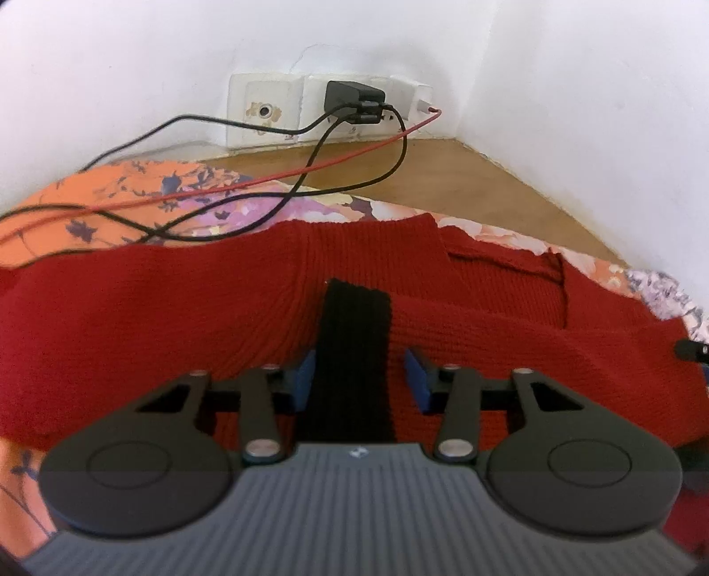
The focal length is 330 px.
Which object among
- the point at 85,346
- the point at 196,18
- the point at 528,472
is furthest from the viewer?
the point at 196,18

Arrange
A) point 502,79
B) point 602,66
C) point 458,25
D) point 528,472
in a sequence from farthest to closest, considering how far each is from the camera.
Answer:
1. point 502,79
2. point 458,25
3. point 602,66
4. point 528,472

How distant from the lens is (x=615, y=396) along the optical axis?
0.161 meters

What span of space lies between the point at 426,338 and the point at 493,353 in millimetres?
41

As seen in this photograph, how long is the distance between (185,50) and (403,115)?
0.922 ft

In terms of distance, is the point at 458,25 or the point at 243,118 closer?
the point at 243,118

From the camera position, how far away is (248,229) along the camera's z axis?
23.9 centimetres

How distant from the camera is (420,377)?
108 millimetres

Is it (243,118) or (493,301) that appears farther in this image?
(243,118)

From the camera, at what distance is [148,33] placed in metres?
0.198

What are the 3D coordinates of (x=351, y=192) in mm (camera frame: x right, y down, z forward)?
(-7, -80, 317)

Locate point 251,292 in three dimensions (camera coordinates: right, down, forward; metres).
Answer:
(-0.062, 0.011, 0.185)

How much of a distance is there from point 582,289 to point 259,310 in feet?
0.934

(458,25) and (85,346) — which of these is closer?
(85,346)

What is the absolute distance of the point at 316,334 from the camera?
169 mm

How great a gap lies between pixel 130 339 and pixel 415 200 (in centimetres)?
29.7

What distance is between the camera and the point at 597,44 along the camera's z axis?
0.299 m

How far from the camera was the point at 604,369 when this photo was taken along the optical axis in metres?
0.178

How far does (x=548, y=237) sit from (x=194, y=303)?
396 mm

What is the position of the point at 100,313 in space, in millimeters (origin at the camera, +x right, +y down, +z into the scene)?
(-148, 23, 146)

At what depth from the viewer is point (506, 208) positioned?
40.0 centimetres

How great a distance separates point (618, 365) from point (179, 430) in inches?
10.78

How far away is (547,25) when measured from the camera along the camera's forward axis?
0.346 m
